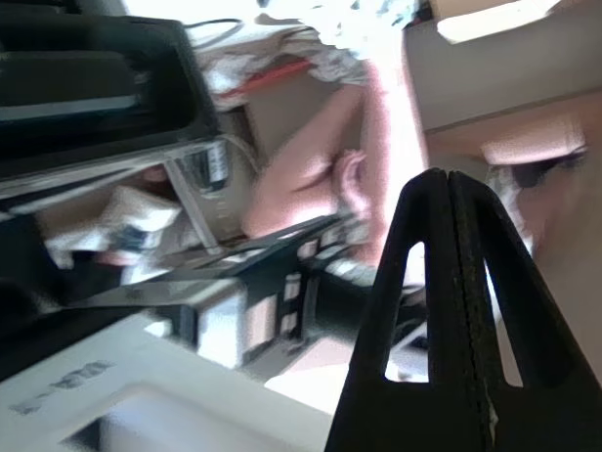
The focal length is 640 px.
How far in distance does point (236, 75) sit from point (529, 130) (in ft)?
2.024

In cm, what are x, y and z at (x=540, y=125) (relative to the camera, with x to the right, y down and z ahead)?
(46.4, -19.4, 118.0)

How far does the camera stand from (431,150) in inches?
49.87

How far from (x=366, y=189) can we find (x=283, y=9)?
31.8 centimetres

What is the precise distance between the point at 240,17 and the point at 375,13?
253 mm

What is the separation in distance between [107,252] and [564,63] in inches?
36.39

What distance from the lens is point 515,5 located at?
96.4 centimetres

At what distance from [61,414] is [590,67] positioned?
1114 millimetres

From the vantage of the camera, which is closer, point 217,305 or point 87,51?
point 87,51

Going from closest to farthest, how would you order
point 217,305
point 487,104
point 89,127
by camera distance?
point 89,127
point 217,305
point 487,104

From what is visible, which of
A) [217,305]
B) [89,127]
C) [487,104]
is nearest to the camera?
[89,127]

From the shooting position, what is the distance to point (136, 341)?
42.1 cm

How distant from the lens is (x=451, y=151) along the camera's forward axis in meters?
1.247

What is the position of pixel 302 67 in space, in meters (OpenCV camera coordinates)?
(0.007, -0.337, 1.365)

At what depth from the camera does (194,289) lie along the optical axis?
0.487 metres

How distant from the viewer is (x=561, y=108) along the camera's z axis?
1165mm

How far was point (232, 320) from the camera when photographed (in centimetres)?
51.3

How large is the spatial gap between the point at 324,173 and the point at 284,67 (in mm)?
290

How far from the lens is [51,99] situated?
309mm

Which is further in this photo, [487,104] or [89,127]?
[487,104]

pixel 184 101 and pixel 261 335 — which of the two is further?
pixel 261 335

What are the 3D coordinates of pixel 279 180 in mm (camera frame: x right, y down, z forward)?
(-35, -85, 1222)

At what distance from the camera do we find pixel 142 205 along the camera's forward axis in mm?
1221
